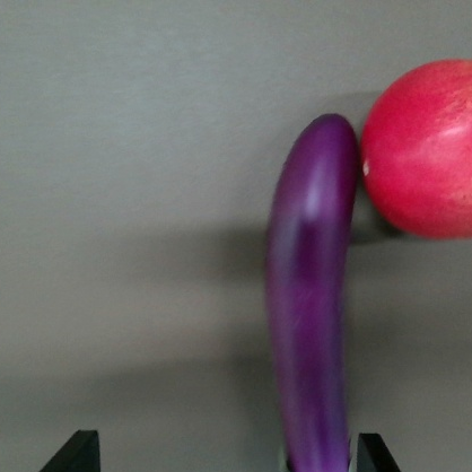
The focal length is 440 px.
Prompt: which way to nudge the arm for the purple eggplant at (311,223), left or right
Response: right

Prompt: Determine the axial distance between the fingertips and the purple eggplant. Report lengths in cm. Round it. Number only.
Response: 5

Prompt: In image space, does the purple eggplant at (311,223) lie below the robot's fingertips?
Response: no

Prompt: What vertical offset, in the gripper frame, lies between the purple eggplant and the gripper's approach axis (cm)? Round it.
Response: up 8

